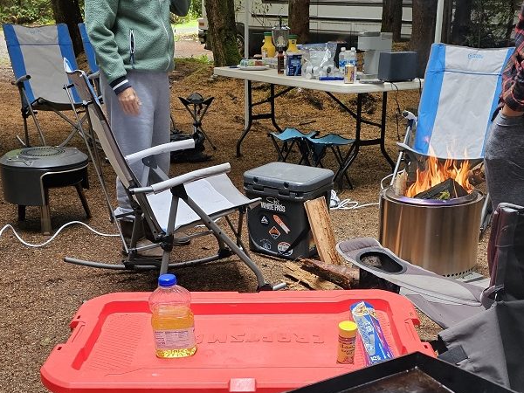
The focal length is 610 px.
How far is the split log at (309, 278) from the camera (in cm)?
326.2
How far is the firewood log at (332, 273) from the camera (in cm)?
312.1
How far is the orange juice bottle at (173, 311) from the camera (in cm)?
165.8
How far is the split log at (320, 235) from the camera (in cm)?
350.4
